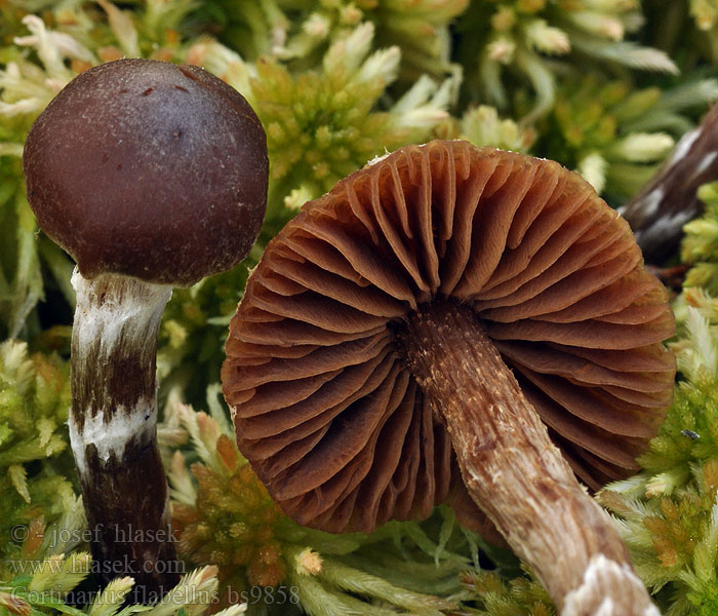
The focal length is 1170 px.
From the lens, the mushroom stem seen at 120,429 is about 7.2 cm away.
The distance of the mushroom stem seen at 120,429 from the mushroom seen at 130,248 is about 1.5 cm.
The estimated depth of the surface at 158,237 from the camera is 6.2 cm.
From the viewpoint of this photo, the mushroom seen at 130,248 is 6.2 cm away.
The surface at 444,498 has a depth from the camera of 8.3 cm.
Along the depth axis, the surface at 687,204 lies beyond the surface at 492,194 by 2.0 cm.
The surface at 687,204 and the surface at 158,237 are 4.7 cm apart.
